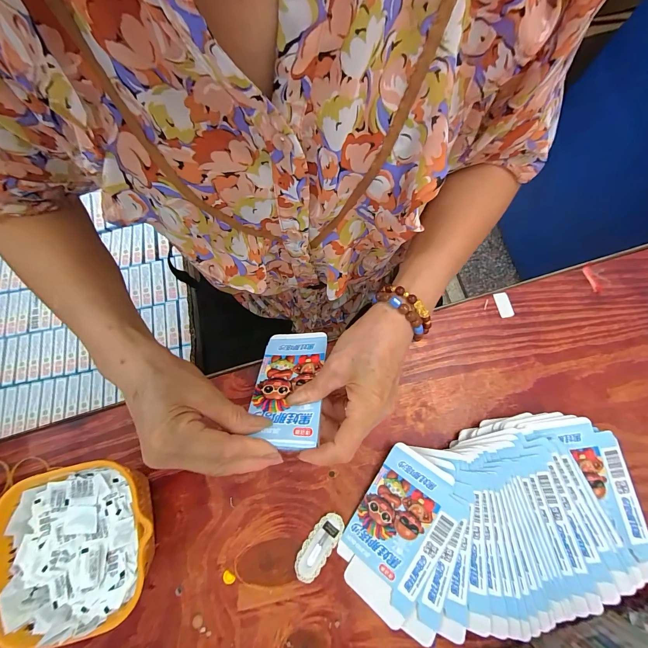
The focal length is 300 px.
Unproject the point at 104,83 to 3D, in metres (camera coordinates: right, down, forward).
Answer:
(-0.111, -0.122, 0.152)

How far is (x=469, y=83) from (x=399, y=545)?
372 mm

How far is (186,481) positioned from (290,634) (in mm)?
183

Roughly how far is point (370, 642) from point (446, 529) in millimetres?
135

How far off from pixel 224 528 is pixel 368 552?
0.153 metres

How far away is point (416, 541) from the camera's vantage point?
0.291m

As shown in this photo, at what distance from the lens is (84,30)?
138 millimetres

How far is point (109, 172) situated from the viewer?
0.179 metres

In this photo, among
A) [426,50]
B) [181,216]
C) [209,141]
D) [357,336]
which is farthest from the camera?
[357,336]

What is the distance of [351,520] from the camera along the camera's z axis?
0.316m

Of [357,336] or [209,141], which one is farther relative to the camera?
[357,336]

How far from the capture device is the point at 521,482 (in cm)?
28.6

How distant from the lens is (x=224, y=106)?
0.168 meters

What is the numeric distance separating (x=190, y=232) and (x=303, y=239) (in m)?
0.085

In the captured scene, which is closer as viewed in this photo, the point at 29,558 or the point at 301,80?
the point at 301,80

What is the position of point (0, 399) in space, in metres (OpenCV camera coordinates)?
(-0.569, 0.133, 0.528)

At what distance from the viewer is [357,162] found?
7.36 inches

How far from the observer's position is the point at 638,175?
61.7cm

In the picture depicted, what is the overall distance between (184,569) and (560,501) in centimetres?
37.8

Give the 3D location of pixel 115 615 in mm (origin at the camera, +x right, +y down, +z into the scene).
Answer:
(-180, 251, 259)

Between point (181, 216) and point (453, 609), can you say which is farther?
point (453, 609)

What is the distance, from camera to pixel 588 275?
15.29 inches

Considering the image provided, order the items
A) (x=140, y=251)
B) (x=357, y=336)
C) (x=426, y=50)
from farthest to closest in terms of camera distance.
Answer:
1. (x=140, y=251)
2. (x=357, y=336)
3. (x=426, y=50)
